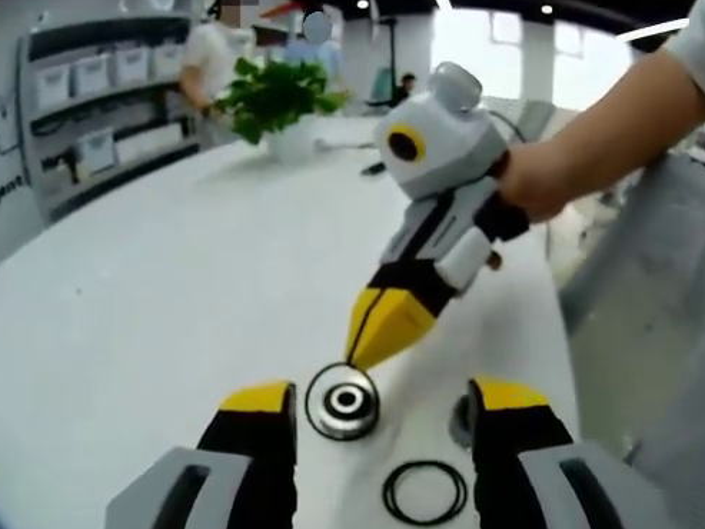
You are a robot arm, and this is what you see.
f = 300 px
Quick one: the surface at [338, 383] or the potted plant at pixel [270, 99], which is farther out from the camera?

the potted plant at pixel [270, 99]

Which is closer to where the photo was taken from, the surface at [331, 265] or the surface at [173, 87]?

the surface at [331, 265]

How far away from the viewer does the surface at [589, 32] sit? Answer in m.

roughly 2.675 meters

